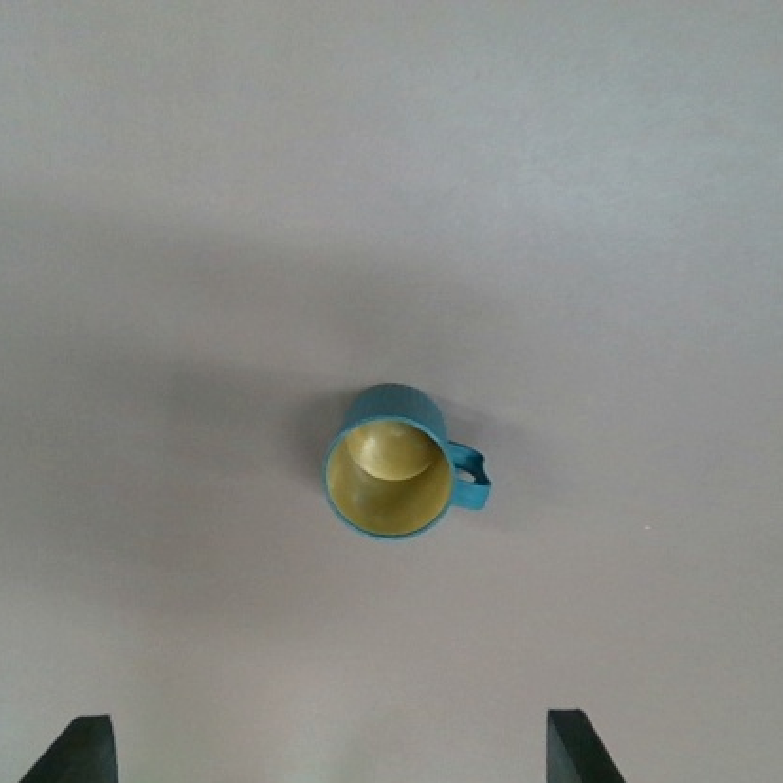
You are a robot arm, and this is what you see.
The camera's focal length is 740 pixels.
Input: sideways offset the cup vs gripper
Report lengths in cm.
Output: 2.6 to the right
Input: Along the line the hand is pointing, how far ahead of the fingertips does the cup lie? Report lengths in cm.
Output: 38.0
